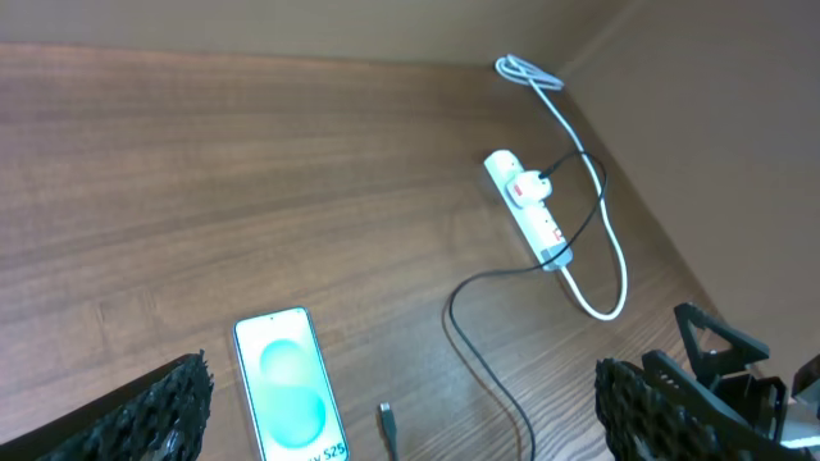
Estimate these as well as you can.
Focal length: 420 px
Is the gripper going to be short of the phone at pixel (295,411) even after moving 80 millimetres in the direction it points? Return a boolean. True
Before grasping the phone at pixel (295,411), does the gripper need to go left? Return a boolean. True
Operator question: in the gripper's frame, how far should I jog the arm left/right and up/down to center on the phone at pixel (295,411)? Left: 101 millimetres, then down: 230 millimetres
